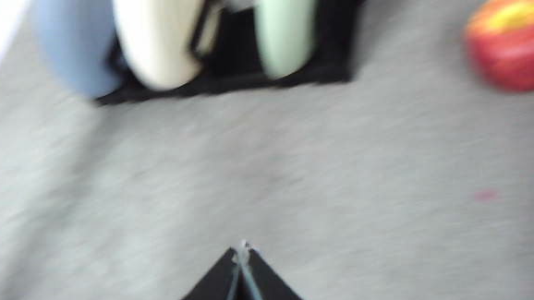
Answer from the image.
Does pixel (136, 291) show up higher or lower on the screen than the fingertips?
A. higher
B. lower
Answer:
B
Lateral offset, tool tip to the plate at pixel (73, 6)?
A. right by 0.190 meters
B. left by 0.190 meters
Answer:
B
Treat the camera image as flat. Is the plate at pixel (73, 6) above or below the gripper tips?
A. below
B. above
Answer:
B
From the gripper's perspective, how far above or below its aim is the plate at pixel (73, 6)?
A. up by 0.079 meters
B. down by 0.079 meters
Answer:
A
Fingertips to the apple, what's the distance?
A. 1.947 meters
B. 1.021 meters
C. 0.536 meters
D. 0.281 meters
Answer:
D
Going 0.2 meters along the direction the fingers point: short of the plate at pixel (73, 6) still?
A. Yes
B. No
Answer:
A
